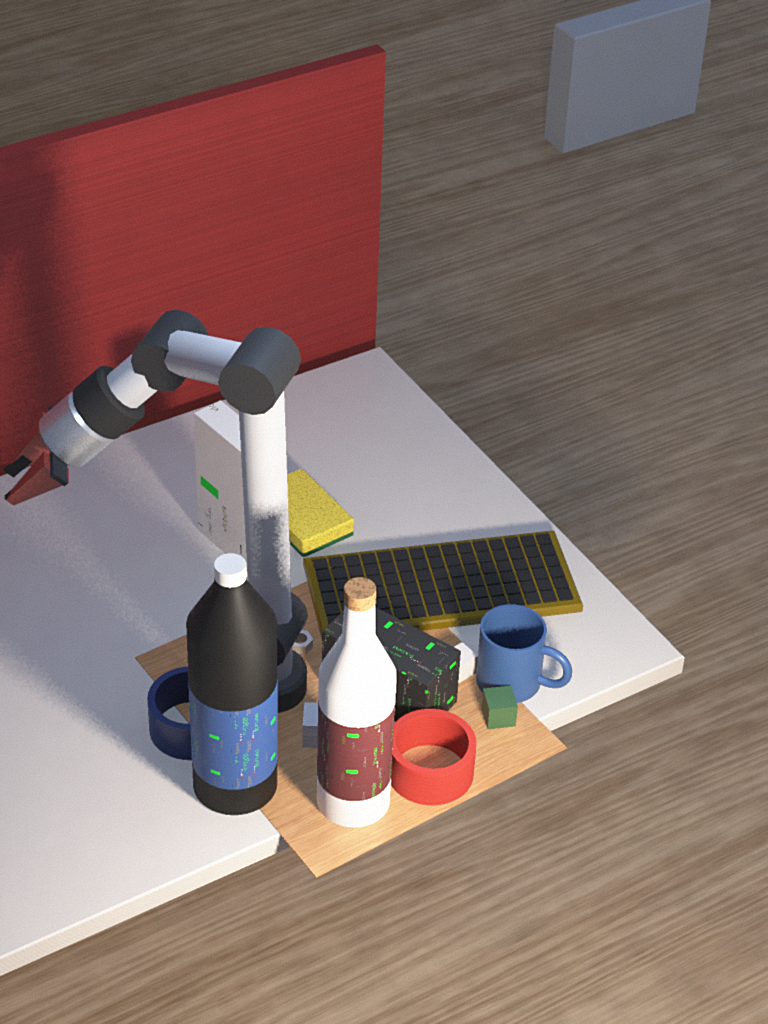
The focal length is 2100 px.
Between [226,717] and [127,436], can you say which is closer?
[226,717]

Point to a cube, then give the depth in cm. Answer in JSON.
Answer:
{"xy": [499, 707], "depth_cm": 224.3}

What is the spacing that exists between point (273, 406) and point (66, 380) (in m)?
0.612

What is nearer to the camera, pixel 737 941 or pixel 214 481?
pixel 214 481

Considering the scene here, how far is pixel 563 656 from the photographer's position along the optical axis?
2.252 m

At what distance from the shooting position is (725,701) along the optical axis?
125.87 inches

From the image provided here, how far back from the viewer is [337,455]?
2.599 m

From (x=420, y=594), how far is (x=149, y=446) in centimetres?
43.0

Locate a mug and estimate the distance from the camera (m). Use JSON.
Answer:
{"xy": [516, 652], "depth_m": 2.238}

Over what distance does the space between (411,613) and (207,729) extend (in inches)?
14.41

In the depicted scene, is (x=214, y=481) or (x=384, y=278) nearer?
(x=214, y=481)

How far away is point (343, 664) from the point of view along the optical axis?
2.022m

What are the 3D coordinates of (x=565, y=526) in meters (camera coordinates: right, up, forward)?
(0.301, -0.024, 3.486)

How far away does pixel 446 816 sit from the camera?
3.009 meters

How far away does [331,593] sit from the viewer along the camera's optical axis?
7.831 ft

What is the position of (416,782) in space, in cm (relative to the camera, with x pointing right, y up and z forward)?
(3.3, -27.8, 215.9)

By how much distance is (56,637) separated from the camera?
2.346 metres

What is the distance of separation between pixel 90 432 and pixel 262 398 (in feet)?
0.856

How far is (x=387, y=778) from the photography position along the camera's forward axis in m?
2.134
